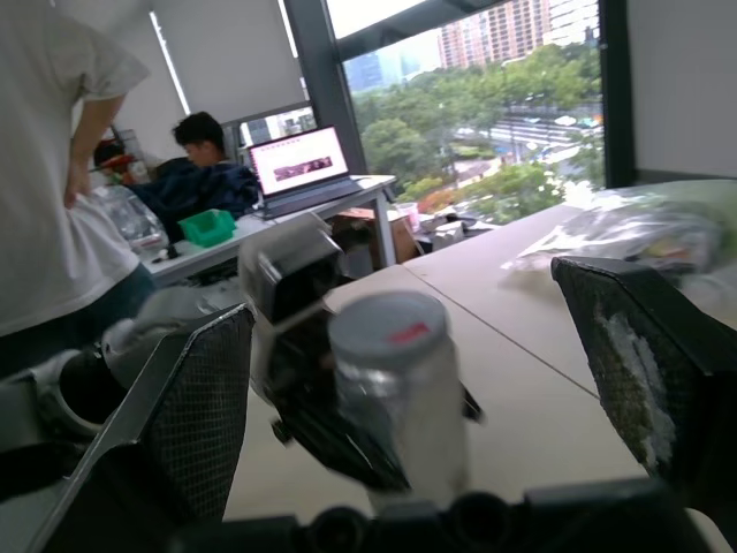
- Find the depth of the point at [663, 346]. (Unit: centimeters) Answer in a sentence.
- The point at [663, 346] has a depth from the camera of 6.5 centimeters.
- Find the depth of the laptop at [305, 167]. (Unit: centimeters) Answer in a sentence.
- The laptop at [305, 167] has a depth from the camera of 170.8 centimeters.
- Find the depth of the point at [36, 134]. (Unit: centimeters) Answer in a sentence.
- The point at [36, 134] has a depth from the camera of 87.7 centimeters.
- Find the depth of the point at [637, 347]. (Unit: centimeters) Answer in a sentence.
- The point at [637, 347] has a depth from the camera of 7.1 centimeters.
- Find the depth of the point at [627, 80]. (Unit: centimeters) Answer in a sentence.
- The point at [627, 80] has a depth from the camera of 85.5 centimeters.
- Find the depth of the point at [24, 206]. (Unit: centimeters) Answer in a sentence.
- The point at [24, 206] has a depth from the camera of 87.6 centimeters.
